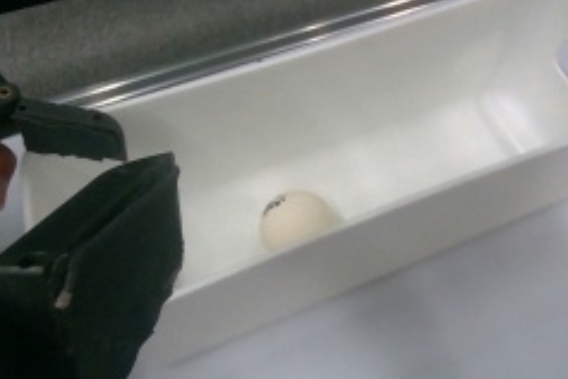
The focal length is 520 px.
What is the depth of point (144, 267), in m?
0.07
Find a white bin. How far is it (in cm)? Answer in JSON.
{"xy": [444, 116], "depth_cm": 34.6}
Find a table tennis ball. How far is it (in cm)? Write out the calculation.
Position in the image: (298, 217)
Edge pixels: (260, 228), (326, 206)
Size in pixels = √((326 − 260)² + (228 − 206)²) = 70 px
Actual size ≈ 3.6 cm
Distance from the camera = focal length × actual size ÷ size in pixels = 520 × 3.6 ÷ 70 = 26.7 cm
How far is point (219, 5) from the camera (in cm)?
138.1
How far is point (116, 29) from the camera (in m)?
1.34
